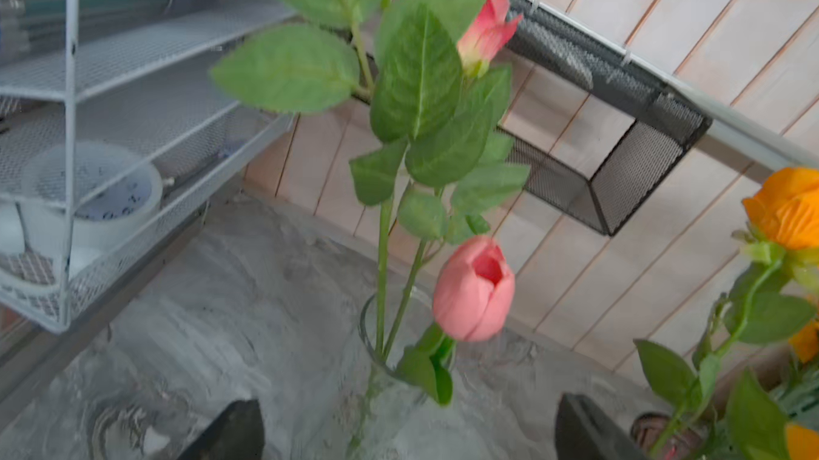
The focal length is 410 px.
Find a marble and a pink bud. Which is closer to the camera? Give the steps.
Marble: at (235, 327), depth ~ 44.8 cm
Pink bud: at (477, 279), depth ~ 17.0 cm
Depths: 17.0 < 44.8
Answer: pink bud
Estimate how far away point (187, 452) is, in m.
0.07
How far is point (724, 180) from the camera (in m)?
0.50
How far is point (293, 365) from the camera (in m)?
0.44
